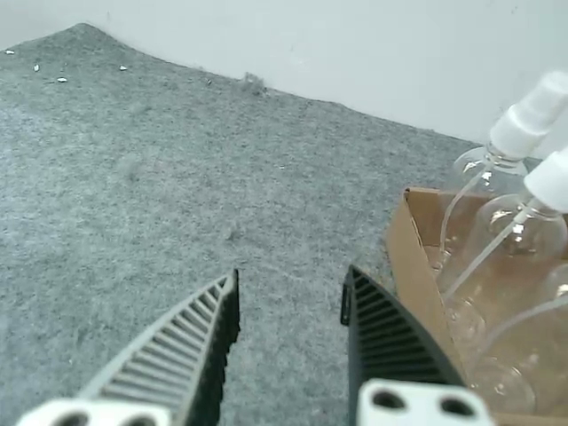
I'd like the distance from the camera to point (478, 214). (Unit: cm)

20.8 centimeters.

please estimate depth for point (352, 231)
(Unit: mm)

314 millimeters.

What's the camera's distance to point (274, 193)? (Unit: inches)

13.3 inches.

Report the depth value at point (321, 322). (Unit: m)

0.249 meters.

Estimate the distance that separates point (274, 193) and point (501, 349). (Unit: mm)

196 millimeters.

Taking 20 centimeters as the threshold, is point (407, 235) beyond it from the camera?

Yes.

